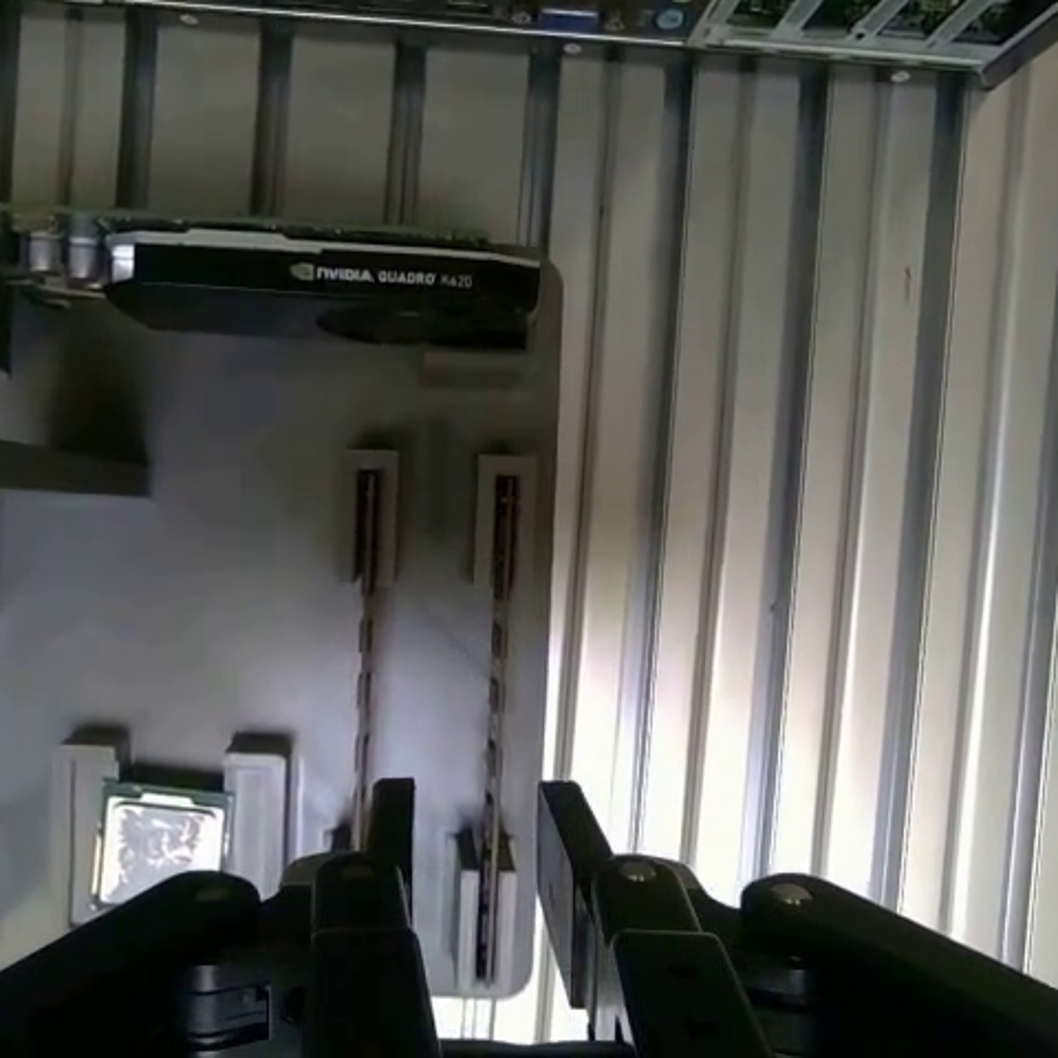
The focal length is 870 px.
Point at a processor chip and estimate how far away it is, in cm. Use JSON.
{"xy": [157, 843], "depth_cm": 24.0}
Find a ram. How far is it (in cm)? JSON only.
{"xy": [494, 706], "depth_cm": 24.8}
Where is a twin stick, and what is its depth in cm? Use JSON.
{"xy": [366, 664], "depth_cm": 24.2}
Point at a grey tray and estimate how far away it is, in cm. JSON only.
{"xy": [243, 554], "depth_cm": 24.7}
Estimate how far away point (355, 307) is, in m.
0.183
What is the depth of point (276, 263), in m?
0.172
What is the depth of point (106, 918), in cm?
10.1
